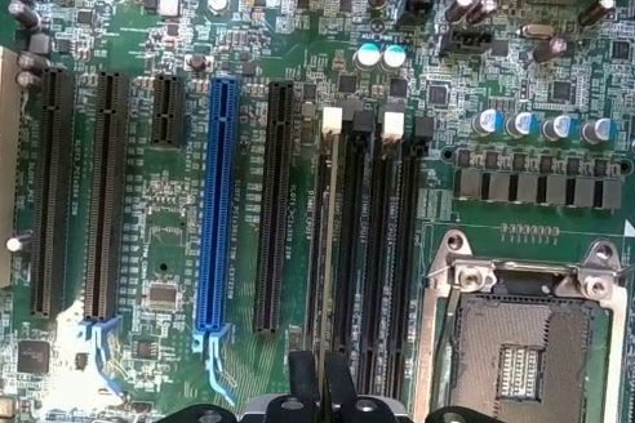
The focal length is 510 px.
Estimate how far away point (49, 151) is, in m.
0.18
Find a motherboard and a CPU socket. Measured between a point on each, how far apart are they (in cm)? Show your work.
Motherboard: pixel (253, 52), depth ≈ 18.8 cm
CPU socket: pixel (524, 347), depth ≈ 18.8 cm
Offset across the image ≈ 14.9 cm
Depth offset = 18.8 - 18.8 = 0.0 cm
Straight-line distance = sqrt(offset across the image^2 + depth offset^2) = sqrt(14.9^2 + 0.0^2) = 14.9 cm
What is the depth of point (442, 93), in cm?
18.7
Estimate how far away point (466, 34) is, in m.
0.18
